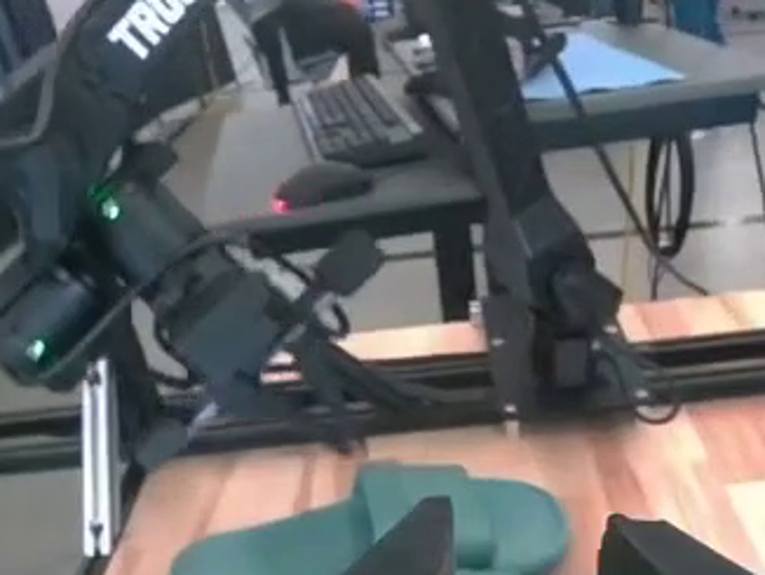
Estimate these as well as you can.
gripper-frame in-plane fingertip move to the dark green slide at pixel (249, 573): left by 0.14 metres, down by 0.22 metres
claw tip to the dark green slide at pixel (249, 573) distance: 0.41 metres
